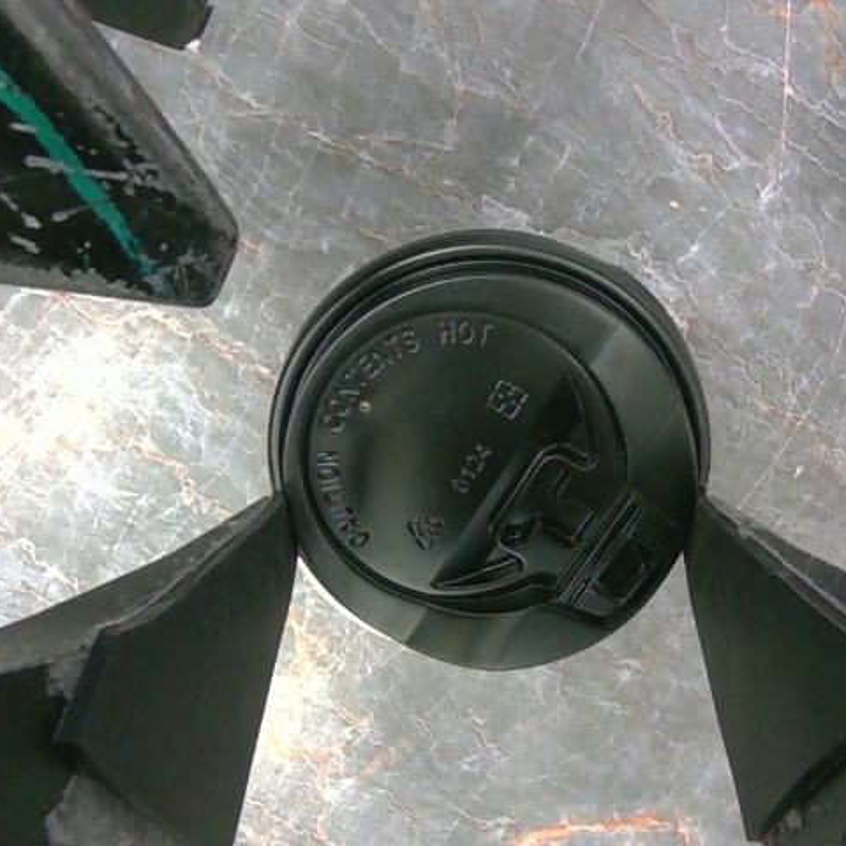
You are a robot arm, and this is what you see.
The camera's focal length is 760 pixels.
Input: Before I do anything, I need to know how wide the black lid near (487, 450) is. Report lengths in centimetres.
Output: 8.2cm
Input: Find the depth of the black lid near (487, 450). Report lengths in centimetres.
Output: 14.3cm
